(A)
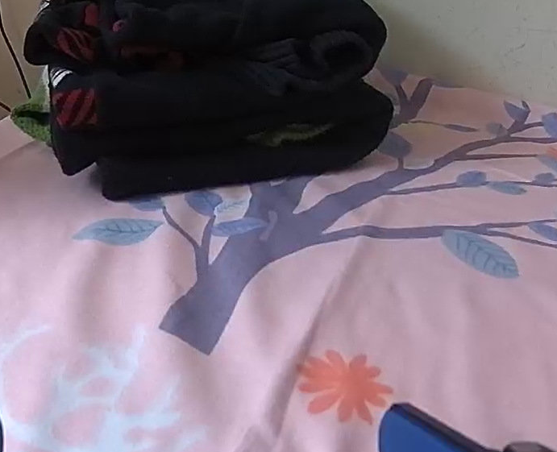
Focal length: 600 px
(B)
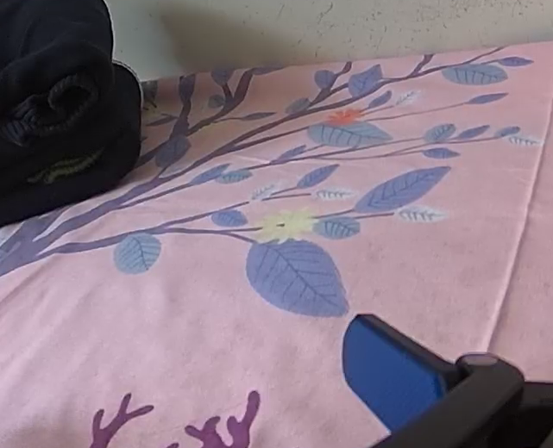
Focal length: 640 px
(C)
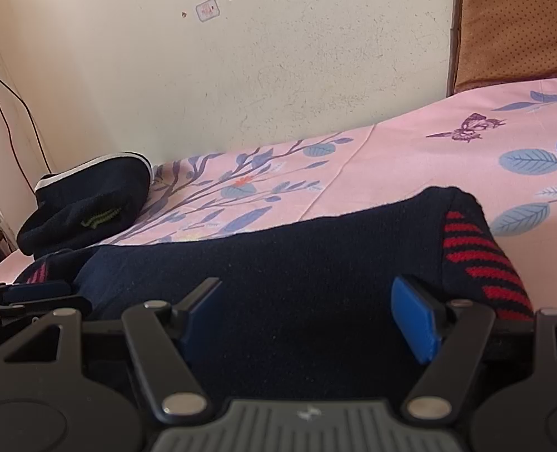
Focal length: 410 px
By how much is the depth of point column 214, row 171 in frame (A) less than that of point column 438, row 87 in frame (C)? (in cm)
7.0 centimeters
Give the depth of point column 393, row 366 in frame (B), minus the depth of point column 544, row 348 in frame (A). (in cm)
-8.6 centimeters
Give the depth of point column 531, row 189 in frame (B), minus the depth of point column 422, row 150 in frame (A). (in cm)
-10.3 centimeters
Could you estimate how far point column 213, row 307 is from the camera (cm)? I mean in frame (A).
About 22.5 centimeters
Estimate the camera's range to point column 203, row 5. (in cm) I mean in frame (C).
About 44.0 centimeters
